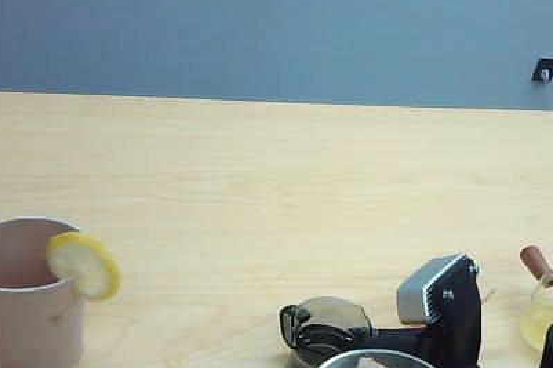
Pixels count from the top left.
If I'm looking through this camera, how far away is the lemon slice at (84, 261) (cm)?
38.0 cm
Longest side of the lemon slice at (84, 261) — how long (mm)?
48 mm
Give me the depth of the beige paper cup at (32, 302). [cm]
37.8 cm
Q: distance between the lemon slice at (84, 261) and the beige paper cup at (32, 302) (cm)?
3.9 cm
